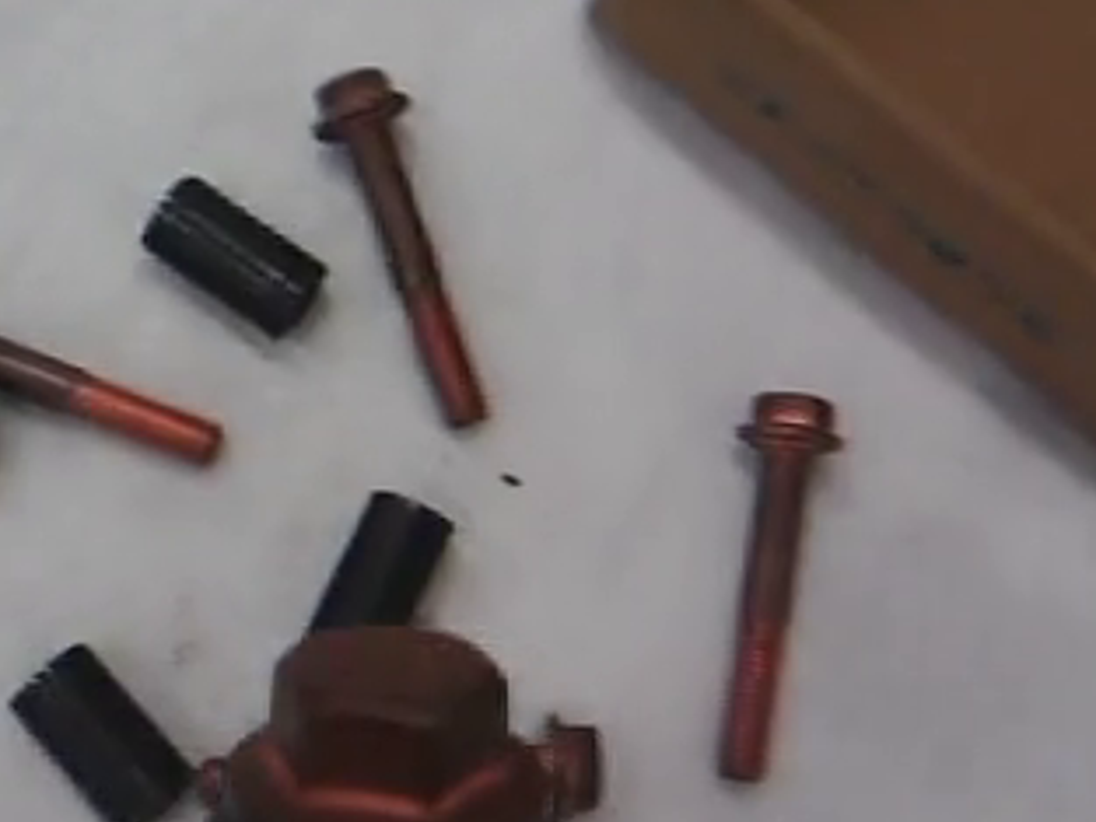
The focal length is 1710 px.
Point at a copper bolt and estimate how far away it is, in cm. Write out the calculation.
Position in the image: (362, 106)
Opposite edges: (351, 76), (435, 397)
Size in pixels = sqrt((435 - 351)^2 + (397 - 76)^2) = 332 px
Physical size ≈ 6.4 cm
Distance from the camera = focal length * physical size / size in pixels = 1710 * 6.4 / 332 = 33.0 cm
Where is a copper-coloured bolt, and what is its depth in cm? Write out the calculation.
Position in the image: (789, 431)
Opposite edges: (718, 756), (800, 397)
Size in pixels = sqrt((800 - 718)^2 + (756 - 397)^2) = 368 px
Physical size ≈ 6.9 cm
Distance from the camera = focal length * physical size / size in pixels = 1710 * 6.9 / 368 = 32.1 cm
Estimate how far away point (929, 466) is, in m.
0.34
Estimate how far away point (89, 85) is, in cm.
34.2
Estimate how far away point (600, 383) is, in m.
0.34
